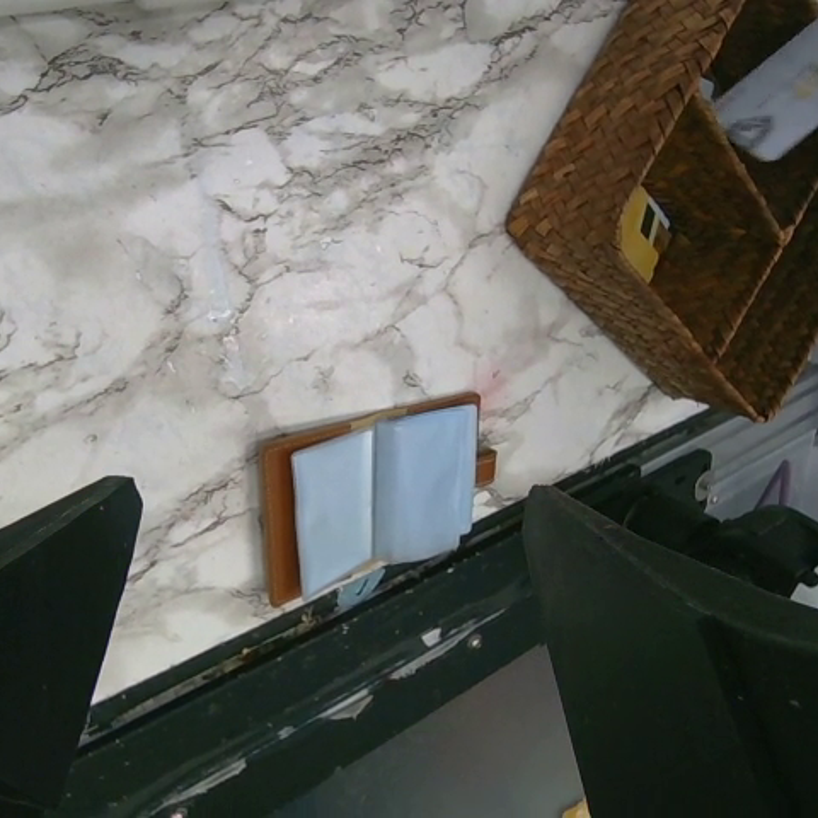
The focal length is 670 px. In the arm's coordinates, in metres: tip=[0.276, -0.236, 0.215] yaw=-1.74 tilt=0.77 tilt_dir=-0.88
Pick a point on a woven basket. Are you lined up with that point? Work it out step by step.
Woven basket: pixel (769, 242)
Spot straight below the gripper: (111, 343)
Offset right in the picture: about 0.403 m
Offset up in the picture: about 0.035 m
Picture right, in the arm's axes = (cos(yaw), sin(yaw)) = (cos(-1.74), sin(-1.74)) = (-0.168, -0.986)
Picture up, in the arm's axes = (-sin(yaw), cos(yaw)) = (0.986, -0.168)
Move = offset right * picture right + offset up * picture up = 0.403 * (-0.168, -0.986) + 0.035 * (0.986, -0.168) = (-0.033, -0.403) m
Target = tip + move = (0.276, -0.236) + (-0.033, -0.403) = (0.243, -0.639) m
Distance to move = sqrt((-0.033)^2 + (-0.403)^2) = 0.404 m
Lined up (within 0.02 m)? 0.404 >= 0.02, so no
